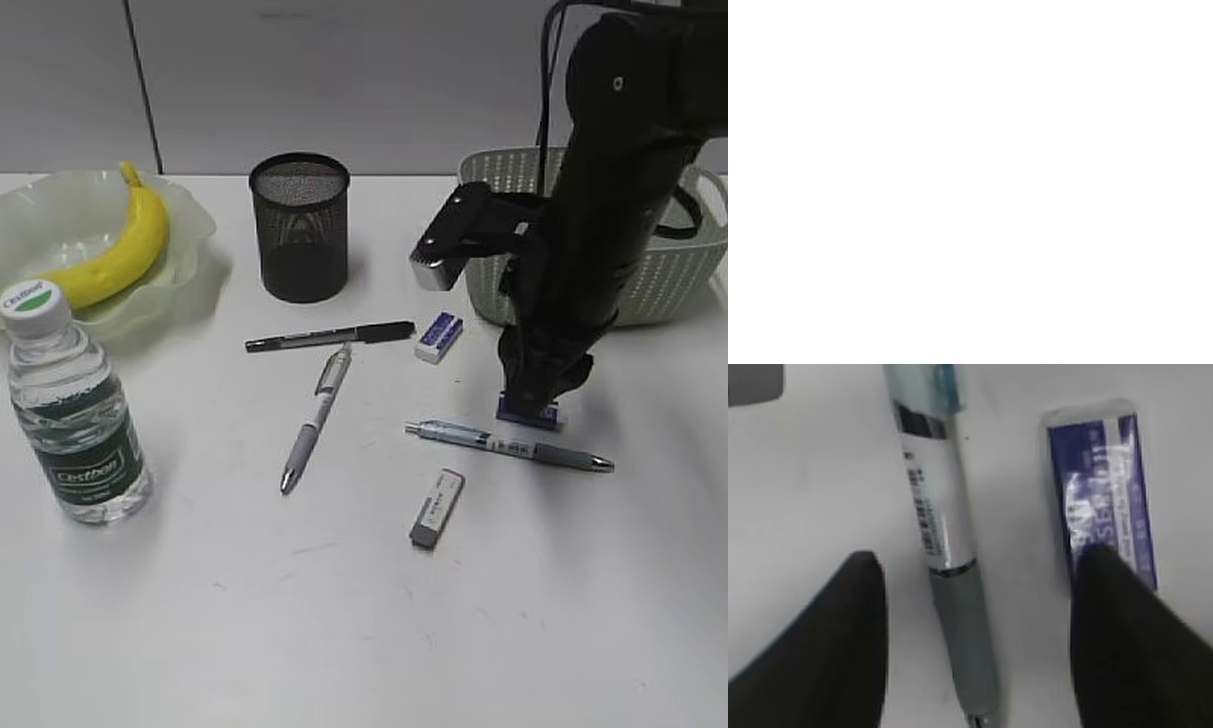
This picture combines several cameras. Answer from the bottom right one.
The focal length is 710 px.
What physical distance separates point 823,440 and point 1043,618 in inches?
2.71

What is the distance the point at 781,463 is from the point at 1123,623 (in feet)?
0.325

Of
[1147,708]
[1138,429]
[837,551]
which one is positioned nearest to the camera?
[1147,708]

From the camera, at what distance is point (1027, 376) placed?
15.5 cm

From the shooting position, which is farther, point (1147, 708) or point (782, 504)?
point (782, 504)

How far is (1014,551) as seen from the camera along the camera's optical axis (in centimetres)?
17.3

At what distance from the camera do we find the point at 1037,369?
15.4cm

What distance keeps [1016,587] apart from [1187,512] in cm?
4.4

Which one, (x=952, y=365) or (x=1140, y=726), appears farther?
(x=952, y=365)

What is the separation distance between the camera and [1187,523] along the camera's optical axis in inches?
6.64

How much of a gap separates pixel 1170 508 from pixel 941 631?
63 millimetres

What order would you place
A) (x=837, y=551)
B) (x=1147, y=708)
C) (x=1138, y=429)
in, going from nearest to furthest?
(x=1147, y=708) < (x=1138, y=429) < (x=837, y=551)

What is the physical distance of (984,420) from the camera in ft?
0.523

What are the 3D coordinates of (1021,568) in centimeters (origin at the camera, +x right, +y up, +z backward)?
(1.2, -0.5, -17.4)

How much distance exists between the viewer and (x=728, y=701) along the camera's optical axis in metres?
0.079

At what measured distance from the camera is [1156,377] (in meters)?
0.154

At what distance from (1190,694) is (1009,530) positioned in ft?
0.311

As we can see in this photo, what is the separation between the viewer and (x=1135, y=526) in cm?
15.8

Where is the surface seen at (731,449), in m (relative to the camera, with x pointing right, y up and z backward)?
(-0.055, 0.022, -0.163)

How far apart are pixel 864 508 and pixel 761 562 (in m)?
0.029

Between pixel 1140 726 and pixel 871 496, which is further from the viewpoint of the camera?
pixel 871 496

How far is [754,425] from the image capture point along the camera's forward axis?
16.1 cm

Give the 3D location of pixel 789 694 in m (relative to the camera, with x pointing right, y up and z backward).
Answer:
(-0.019, -0.016, -0.079)
